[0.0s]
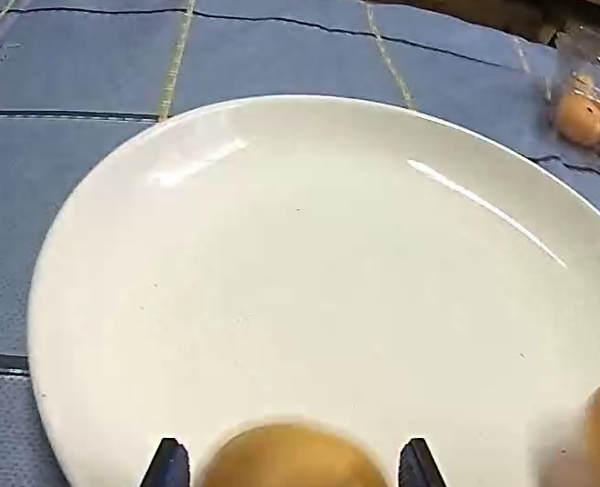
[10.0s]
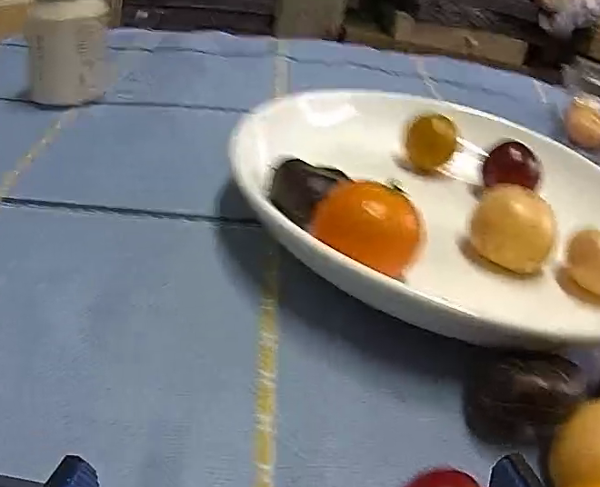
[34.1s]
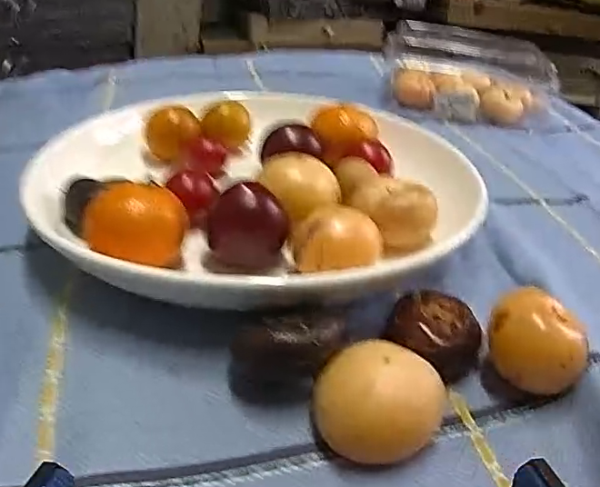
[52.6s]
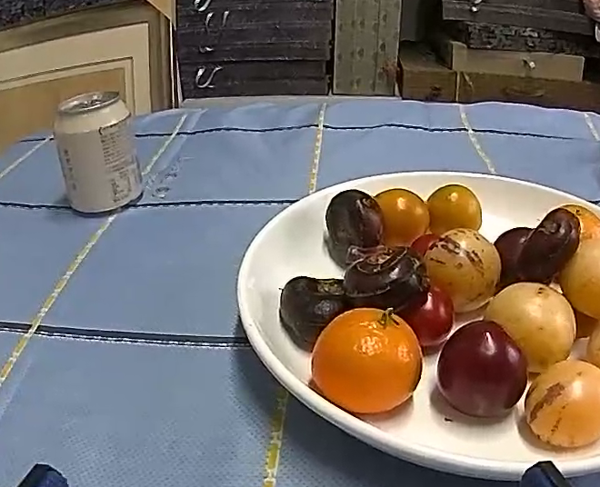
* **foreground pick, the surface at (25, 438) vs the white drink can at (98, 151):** surface at (25, 438)
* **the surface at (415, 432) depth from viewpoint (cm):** 22.6
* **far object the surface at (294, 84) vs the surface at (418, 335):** surface at (294, 84)
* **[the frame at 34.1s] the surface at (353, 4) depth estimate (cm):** 138.9
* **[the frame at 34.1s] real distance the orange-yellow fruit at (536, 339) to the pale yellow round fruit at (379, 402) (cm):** 7.3
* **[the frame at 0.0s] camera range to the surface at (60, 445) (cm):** 12.0
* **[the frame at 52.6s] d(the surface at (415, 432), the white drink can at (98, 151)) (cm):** 32.0
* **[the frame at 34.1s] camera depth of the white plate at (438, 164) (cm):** 35.3
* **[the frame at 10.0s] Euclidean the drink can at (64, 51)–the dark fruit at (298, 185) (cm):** 24.2
